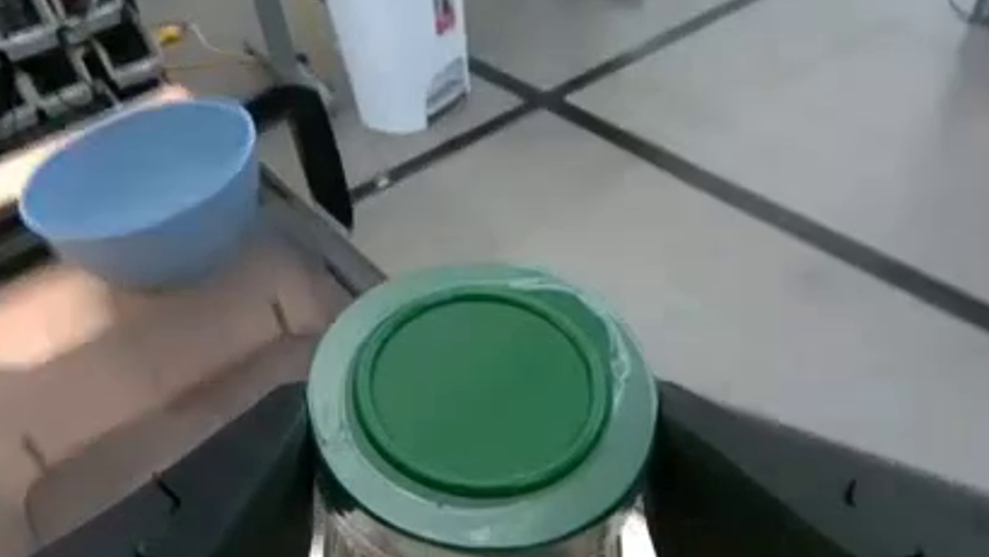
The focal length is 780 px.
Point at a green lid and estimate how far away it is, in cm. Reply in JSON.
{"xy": [483, 384], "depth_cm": 9.6}
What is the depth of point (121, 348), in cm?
40.1
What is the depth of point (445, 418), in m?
0.093
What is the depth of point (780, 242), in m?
1.646
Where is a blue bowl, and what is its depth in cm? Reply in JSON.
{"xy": [141, 191], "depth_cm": 52.8}
